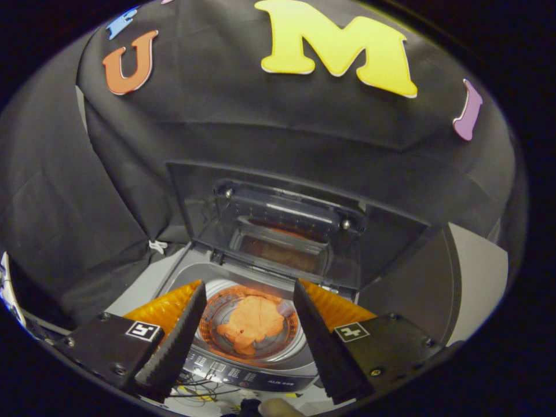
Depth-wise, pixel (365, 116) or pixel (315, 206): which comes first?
Pixel (315, 206).
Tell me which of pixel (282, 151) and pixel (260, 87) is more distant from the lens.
Pixel (282, 151).
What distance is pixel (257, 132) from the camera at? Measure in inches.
18.3 inches.
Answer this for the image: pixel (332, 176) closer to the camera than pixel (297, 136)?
No.
